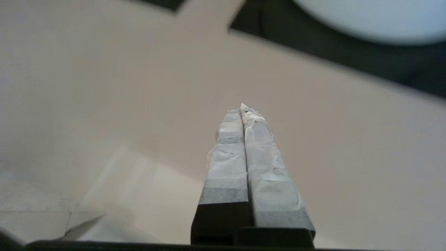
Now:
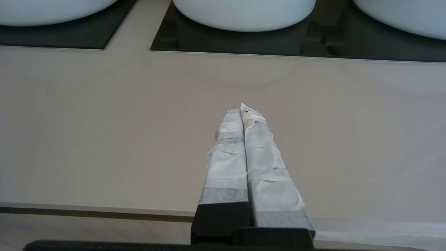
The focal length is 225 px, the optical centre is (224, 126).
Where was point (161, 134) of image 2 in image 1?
[208, 157]
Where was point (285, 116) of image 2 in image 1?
[366, 185]
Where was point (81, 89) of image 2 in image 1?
[139, 64]
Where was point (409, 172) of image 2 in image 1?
out of view
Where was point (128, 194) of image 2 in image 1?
[156, 220]
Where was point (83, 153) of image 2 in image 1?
[124, 152]
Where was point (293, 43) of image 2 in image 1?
[416, 69]
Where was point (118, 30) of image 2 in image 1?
out of view
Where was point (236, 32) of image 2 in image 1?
[340, 29]
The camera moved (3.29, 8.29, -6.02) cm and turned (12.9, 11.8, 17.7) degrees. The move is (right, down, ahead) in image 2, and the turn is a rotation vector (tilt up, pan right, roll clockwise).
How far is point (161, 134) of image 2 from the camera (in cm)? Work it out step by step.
Same point in image 1: (208, 157)
Lens distortion: small
With the camera's turn undone = (208, 157) rotated by (-12.9, -11.8, -17.7) degrees = (178, 224)
Disparity in y = 224 - 134 = 90 px
Pixels from centre = 224 - 126 = 98 px
Depth = (focal length · move down - pixels from centre · move ahead) / disparity = (225 · 8.29 - 98 · (-6.02)) / 90 = (1865.25 - (-589.96)) / 90 = 2455.21 / 90 = 27.3 cm
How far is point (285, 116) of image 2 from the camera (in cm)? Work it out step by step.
Same point in image 1: (366, 185)
Lens distortion: small
With the camera's turn undone = (366, 185) rotated by (-12.9, -11.8, -17.7) degrees = (332, 194)
Disparity in y = 194 - 116 = 78 px
Pixels from centre = 194 - 126 = 68 px
Depth = (focal length · move down - pixels from centre · move ahead) / disparity = (225 · 8.29 - 68 · (-6.02)) / 78 = (1865.25 - (-409.36)) / 78 = 2274.61 / 78 = 29.2 cm
